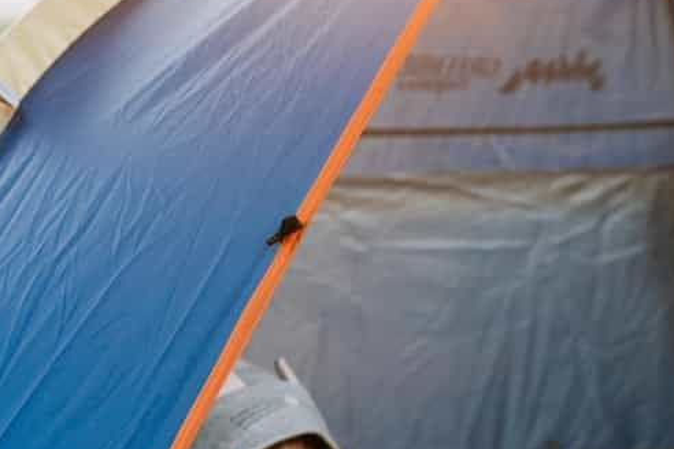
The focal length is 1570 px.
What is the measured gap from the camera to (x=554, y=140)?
3.54 metres

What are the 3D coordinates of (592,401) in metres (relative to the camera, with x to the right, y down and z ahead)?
(0.58, 0.40, 3.56)

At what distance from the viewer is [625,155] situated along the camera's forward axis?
3593mm

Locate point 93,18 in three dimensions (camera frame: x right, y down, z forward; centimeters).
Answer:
(-38, -32, 248)

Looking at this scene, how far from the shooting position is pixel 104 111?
2.25m

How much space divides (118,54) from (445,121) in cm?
123

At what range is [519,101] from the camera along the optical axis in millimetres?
3499

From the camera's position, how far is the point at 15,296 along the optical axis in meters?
2.09

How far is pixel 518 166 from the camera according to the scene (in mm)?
3514

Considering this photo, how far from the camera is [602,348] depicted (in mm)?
3572

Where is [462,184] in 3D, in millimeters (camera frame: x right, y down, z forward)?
(278, -90, 3480)

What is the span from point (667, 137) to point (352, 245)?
792 millimetres

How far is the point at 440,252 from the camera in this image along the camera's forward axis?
348 centimetres

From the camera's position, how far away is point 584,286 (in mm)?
3565

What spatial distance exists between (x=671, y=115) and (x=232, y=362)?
2.07 meters
